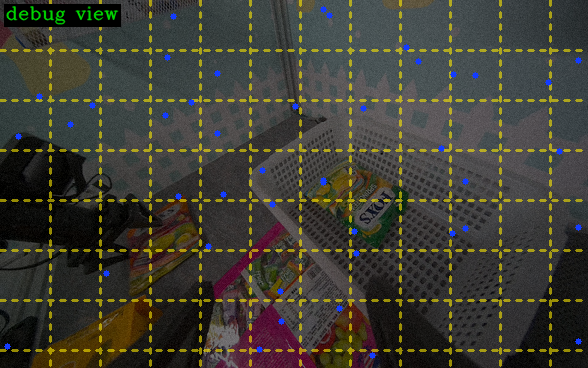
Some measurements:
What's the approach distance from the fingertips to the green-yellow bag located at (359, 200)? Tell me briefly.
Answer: About 0.269 metres along the axis.
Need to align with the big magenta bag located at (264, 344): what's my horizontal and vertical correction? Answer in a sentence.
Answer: Correction is 0.031 metres left and 0.186 metres down.
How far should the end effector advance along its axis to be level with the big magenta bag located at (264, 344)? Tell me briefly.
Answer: Approx. 0.074 metres.
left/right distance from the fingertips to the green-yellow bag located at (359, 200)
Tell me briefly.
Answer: 0.130 metres right, approximately.
